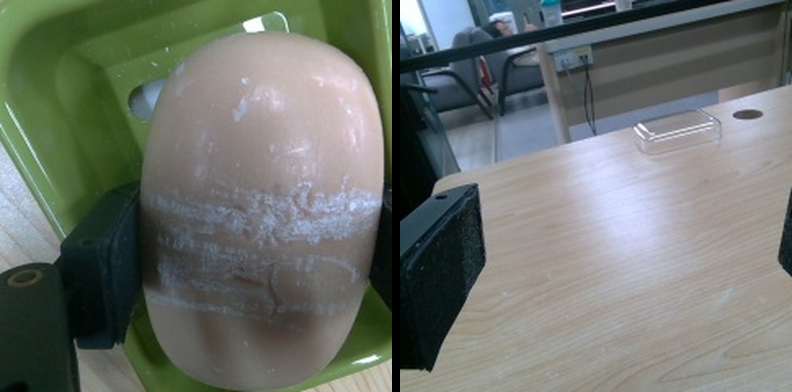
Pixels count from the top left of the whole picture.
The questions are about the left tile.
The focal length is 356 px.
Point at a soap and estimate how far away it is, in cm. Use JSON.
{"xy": [260, 214], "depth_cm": 7.1}
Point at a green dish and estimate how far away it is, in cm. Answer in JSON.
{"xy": [28, 107], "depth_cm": 7.6}
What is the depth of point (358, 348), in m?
0.114
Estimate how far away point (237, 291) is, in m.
0.078
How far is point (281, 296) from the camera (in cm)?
7.8
